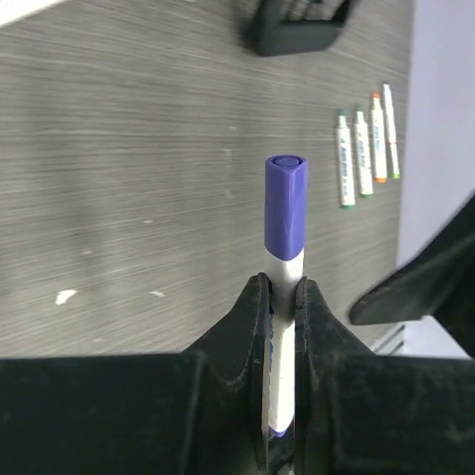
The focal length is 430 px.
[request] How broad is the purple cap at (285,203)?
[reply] I'd estimate 0.5 inches.
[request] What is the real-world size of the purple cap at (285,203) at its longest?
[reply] Around 1.3 inches long.
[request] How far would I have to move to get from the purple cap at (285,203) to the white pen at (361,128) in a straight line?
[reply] The distance is about 15.7 inches.
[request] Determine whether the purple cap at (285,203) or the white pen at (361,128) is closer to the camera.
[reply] The purple cap sits closer.
